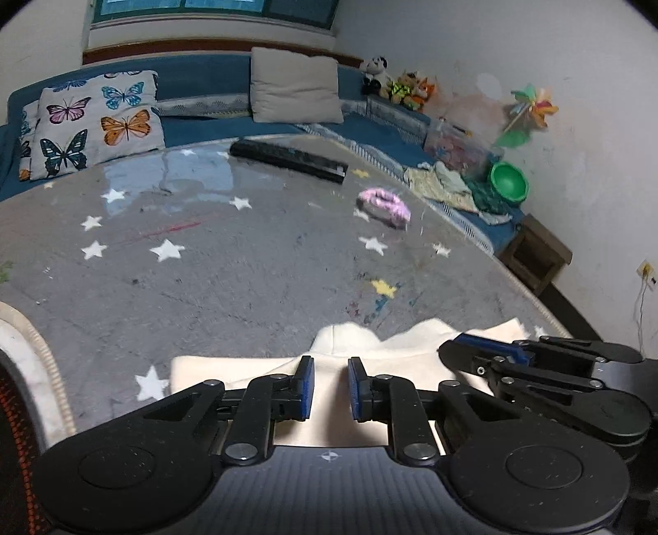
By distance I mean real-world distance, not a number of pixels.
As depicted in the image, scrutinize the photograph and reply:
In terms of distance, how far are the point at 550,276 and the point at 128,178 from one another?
1.81m

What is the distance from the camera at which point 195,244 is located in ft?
0.80

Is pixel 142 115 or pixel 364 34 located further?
pixel 364 34

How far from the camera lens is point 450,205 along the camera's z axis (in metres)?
1.23

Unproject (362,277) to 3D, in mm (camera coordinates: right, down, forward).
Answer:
(27, -10, 269)

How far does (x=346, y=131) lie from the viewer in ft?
5.33

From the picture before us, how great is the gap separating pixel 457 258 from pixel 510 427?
0.996 feet

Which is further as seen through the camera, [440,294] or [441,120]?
[441,120]

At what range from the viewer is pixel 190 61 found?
3.664 feet

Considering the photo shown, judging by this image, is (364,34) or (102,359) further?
(364,34)

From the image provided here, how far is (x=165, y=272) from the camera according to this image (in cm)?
21.5

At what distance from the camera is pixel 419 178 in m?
1.31

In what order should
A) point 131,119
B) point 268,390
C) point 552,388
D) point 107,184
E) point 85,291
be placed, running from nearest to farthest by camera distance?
point 268,390 < point 552,388 < point 85,291 < point 107,184 < point 131,119

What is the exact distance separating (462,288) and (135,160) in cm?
43.5

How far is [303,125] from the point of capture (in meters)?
1.58

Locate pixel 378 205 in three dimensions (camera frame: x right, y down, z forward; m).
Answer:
(0.054, -0.095, 0.336)

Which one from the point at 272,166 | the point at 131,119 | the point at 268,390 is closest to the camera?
the point at 268,390

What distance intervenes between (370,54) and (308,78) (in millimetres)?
890

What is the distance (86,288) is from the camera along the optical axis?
0.18 metres

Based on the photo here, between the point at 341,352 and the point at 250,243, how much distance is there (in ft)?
0.44

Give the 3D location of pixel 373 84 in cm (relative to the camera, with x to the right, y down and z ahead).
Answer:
(30.5, -147.3, 183.6)

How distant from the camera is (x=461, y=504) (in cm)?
4.3

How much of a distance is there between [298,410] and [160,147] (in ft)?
4.20
